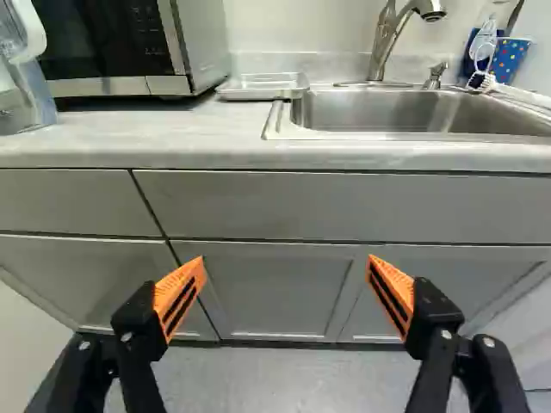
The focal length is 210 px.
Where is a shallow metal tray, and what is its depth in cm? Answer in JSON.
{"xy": [267, 82], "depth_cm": 72.0}
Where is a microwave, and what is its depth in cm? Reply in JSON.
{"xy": [161, 47], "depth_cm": 37.8}
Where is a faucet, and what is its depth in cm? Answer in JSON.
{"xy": [391, 25], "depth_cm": 57.2}
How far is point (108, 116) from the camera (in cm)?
41.9
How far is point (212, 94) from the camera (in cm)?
57.4
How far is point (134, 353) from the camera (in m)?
0.097
